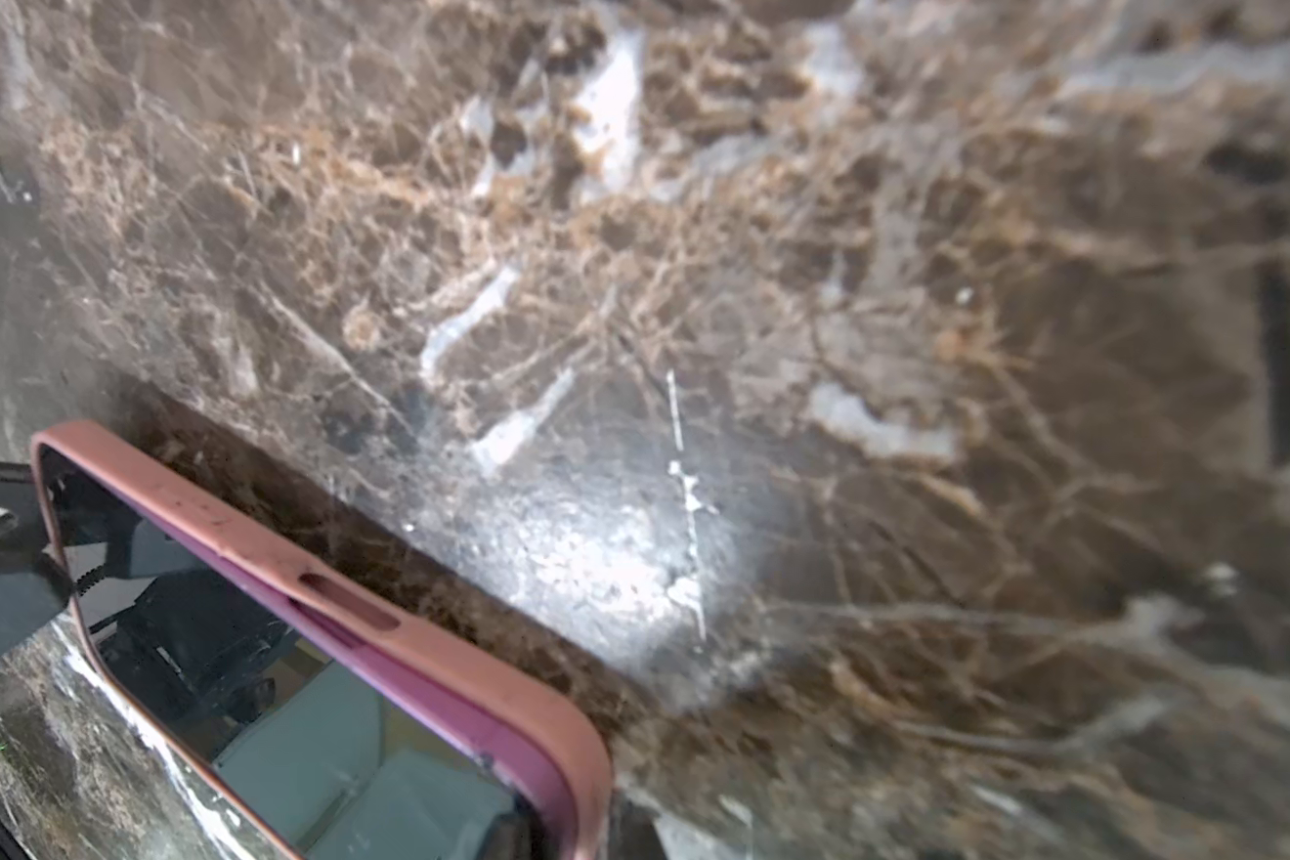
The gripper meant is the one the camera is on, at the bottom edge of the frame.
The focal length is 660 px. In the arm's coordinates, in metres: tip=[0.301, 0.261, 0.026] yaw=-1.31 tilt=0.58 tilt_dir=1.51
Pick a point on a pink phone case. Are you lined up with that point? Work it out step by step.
Pink phone case: at (508, 723)
Spot straight below the gripper: (564, 846)
Error right in the picture ≈ -0.011 m
Error up in the picture ≈ 0.014 m
Picture right, in the arm's axes = (cos(yaw), sin(yaw)) = (cos(-1.31), sin(-1.31)) = (0.258, -0.966)
Picture up, in the arm's axes = (-sin(yaw), cos(yaw)) = (0.966, 0.258)
Move = error right × picture right + error up × picture up = -0.011 × (0.258, -0.966) + 0.014 × (0.966, 0.258) = (0.011, 0.014) m
New position = tip + move = (0.301, 0.261) + (0.011, 0.014) = (0.312, 0.275) m
Distance to move = √(0.011² + 0.014²) = 0.018 m
Lined up (within 0.02 m)? 0.018 < 0.02, so yes
